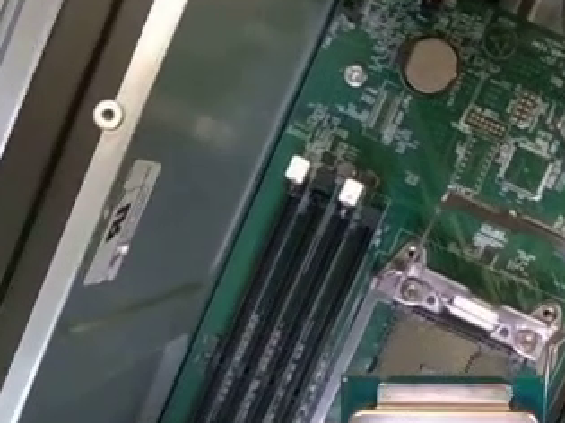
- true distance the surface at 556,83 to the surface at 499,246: 6.4 centimetres.
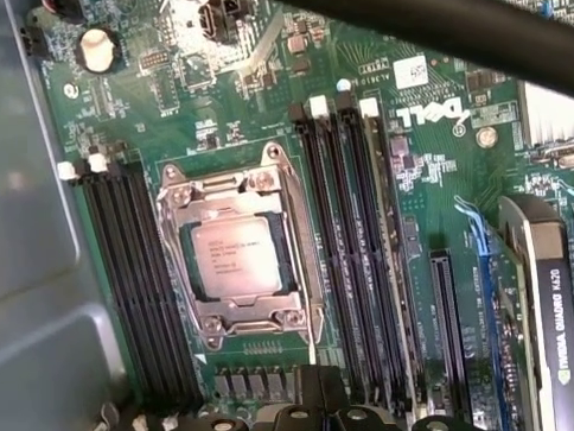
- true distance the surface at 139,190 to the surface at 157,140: 2.7 centimetres.
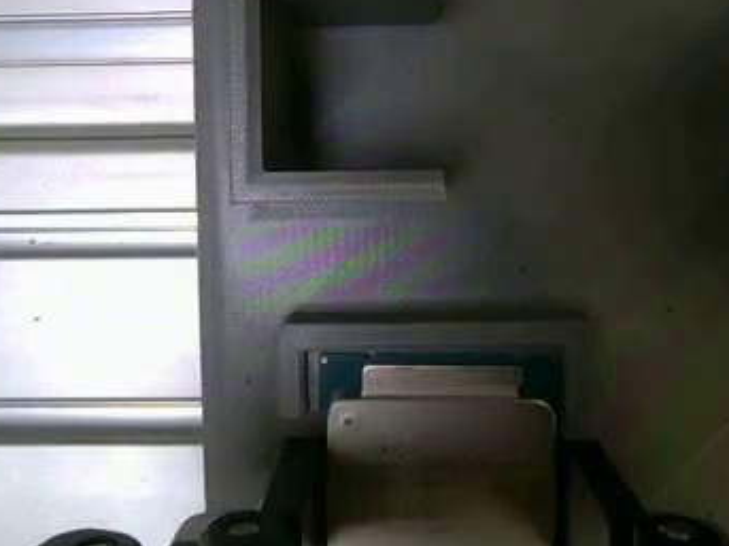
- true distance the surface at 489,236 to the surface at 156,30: 7.9 centimetres.
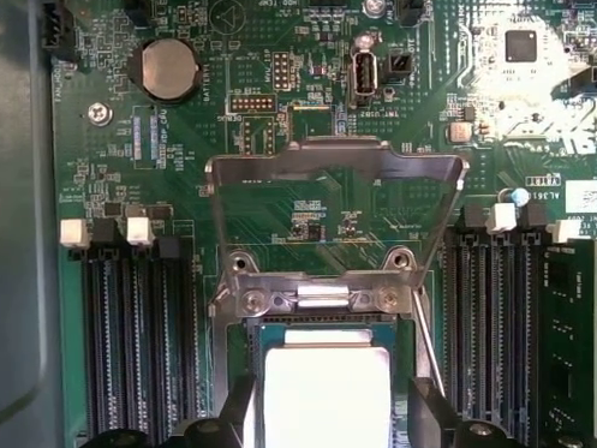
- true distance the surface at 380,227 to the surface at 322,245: 2.1 centimetres.
